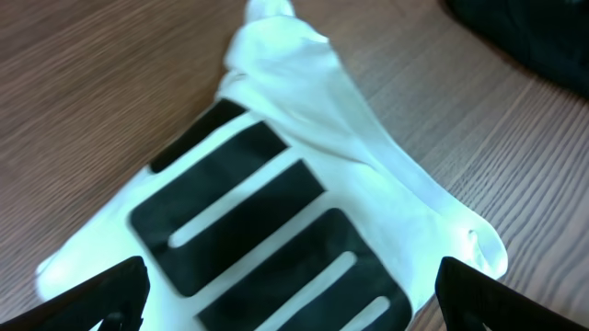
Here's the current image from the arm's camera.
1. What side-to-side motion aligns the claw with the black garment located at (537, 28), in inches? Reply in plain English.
Laterally, the black garment located at (537, 28) lies away from the gripper tips by 9.2in right.
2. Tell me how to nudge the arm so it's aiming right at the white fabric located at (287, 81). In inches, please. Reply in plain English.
To aim the arm at the white fabric located at (287, 81), jog it 0.1in left and 1.6in up.
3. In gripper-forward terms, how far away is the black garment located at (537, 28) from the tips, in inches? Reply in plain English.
Measured along the approach axis, the fingertips are short of the black garment located at (537, 28) by 9.7in.
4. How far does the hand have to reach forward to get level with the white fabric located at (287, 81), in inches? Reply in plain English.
The white fabric located at (287, 81) lies ahead of the gripper tips, along the gripper axis, by 3.9in.
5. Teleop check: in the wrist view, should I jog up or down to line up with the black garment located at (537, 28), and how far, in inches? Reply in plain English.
To bring the jaws onto the black garment located at (537, 28) vertically in the wrist view, the gripper should travel 2.6in up.
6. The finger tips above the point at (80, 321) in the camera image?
Yes.
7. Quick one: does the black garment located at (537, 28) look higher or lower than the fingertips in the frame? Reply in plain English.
In the frame, the black garment located at (537, 28) appears higher than the fingertips.
